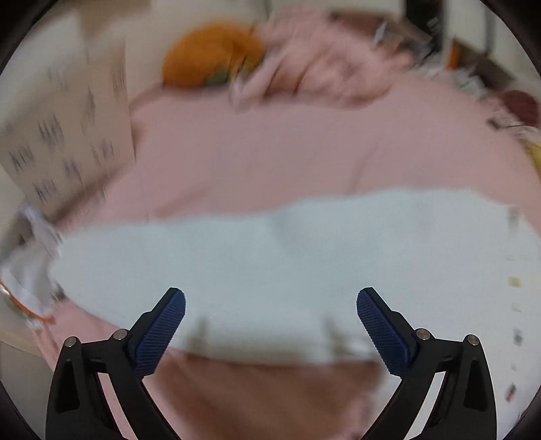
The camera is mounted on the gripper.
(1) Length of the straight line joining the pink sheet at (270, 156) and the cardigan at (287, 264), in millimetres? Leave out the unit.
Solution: 122
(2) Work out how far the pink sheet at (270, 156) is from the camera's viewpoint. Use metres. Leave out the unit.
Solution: 0.213
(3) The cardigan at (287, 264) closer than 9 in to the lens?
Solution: yes
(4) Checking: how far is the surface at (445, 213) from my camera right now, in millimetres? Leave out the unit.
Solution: 140
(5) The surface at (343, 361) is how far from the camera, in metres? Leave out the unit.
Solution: 0.111
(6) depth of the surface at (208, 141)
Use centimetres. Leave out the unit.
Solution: 23.7
